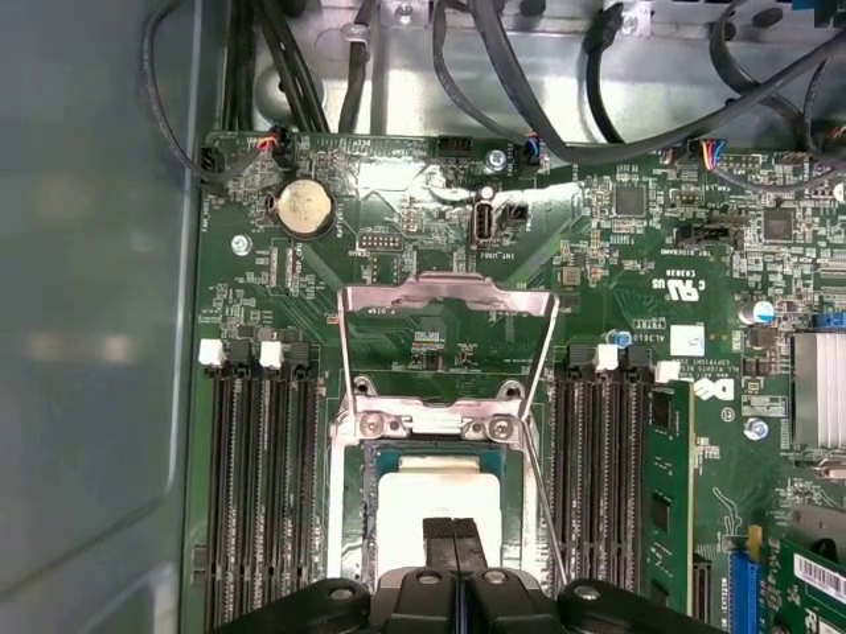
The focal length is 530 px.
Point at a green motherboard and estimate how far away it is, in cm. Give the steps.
Location: (365, 260)
Opposite edges: (193, 384), (793, 384)
Span in pixels = 793 - 193 = 600 px
Actual span: about 22.5 cm
Depth = focal length * actual span / span in pixels = 530 * 22.5 / 600 = 19.9 cm
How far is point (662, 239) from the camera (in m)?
0.199
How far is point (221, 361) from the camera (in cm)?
17.9
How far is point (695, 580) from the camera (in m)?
0.183
